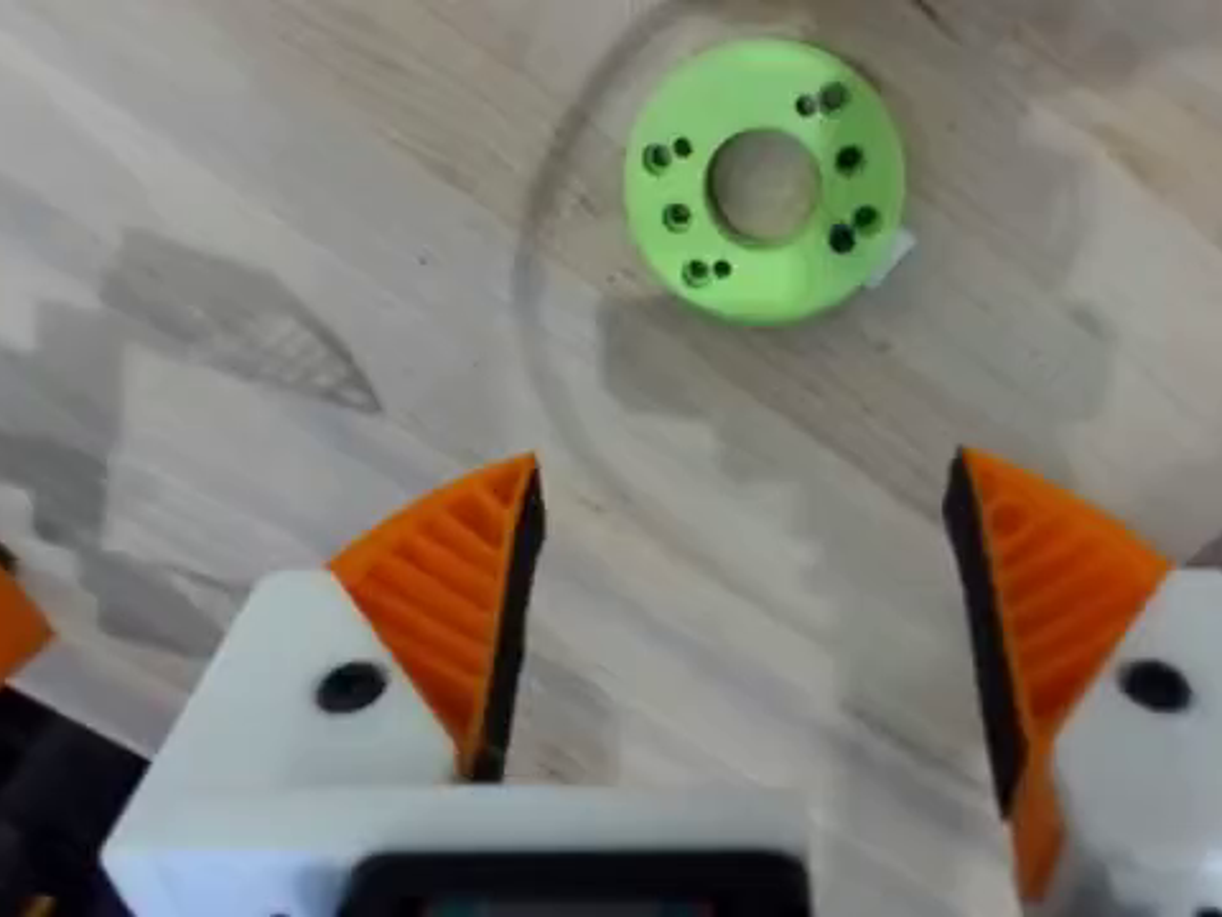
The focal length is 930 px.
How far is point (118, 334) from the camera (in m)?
0.35
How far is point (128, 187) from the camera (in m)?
0.33
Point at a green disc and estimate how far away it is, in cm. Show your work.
Pixel: (765, 85)
Edge pixels: (625, 180), (902, 180)
Span in pixels = 902 - 625 = 277 px
Real span ~ 8.8 cm
Distance from the camera = focal length * real span / span in pixels = 930 * 8.8 / 277 = 29.5 cm
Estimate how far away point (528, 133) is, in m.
0.31
